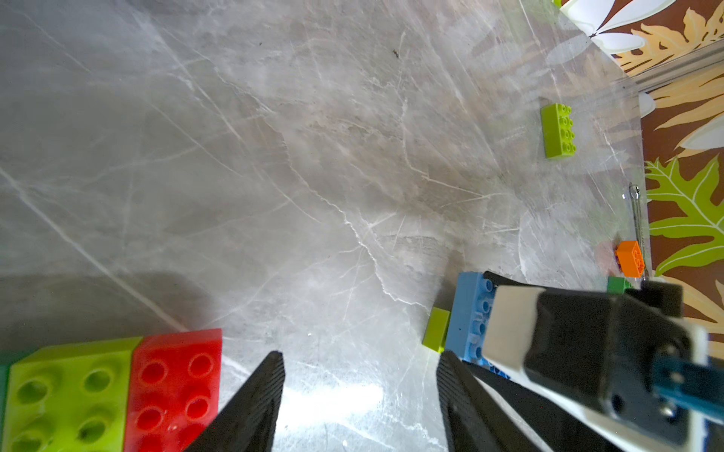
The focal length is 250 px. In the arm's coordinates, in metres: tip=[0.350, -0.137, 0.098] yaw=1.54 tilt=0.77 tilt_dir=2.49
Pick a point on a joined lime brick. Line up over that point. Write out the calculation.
Joined lime brick: at (66, 395)
Going straight down, the gripper lands at: (298, 319)
Error right in the image ≈ -0.093 m
Error up in the image ≈ -0.007 m
Image right, in the arm's axes = (cos(yaw), sin(yaw)) = (cos(1.54), sin(1.54)) = (0.031, 1.000)
Image up, in the arm's axes = (-sin(yaw), cos(yaw)) = (-1.000, 0.031)
Move = error right × image right + error up × image up = -0.093 × (0.031, 1.000) + (-0.007) × (-1.000, 0.031) = (0.004, -0.093) m
Goal = tip + move = (0.350, -0.137) + (0.004, -0.093) = (0.354, -0.230) m
Length of the move = √(0.004² + (-0.093)²) = 0.093 m
Lined up already (within 0.02 m)? 0.093 ≥ 0.02, so no
